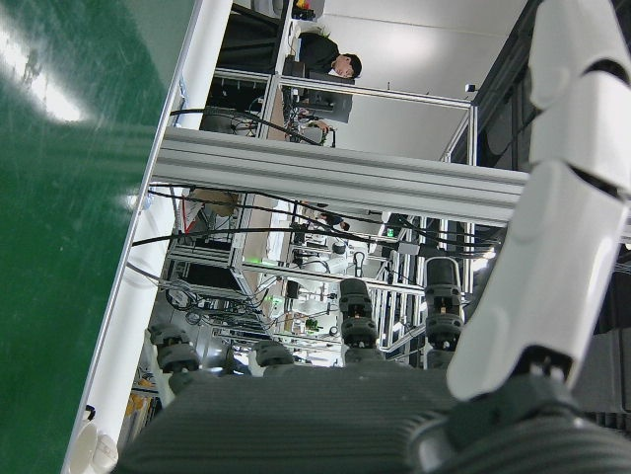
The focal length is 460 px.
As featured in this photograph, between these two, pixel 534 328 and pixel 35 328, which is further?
pixel 35 328

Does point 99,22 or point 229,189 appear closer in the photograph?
point 99,22

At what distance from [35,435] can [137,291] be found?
0.857 metres

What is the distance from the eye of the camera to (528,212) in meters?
0.089

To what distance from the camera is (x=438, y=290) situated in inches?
9.01

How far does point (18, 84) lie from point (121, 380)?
0.973m

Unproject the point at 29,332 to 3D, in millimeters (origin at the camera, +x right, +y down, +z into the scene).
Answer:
(-146, 47, 231)

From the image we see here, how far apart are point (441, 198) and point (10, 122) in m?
0.425

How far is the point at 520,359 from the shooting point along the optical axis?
8.1 centimetres

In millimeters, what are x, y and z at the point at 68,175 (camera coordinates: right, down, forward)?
(-133, -35, 244)

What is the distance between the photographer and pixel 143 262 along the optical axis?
1079 mm

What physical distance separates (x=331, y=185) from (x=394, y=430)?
17.59 inches

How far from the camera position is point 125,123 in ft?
1.002

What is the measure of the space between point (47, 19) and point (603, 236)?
0.232m

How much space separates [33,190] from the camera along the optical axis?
21.5 centimetres

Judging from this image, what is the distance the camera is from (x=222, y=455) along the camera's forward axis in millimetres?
82

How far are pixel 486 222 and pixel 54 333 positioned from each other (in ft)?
1.445

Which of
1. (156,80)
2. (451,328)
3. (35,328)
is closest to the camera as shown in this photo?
(451,328)

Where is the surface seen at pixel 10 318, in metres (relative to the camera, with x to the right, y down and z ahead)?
(-0.144, 0.037, 0.213)

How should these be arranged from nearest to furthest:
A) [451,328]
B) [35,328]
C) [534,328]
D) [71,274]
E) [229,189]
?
1. [534,328]
2. [451,328]
3. [35,328]
4. [71,274]
5. [229,189]

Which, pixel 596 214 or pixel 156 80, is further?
pixel 156 80

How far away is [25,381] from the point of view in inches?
9.22

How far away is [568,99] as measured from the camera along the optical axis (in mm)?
94
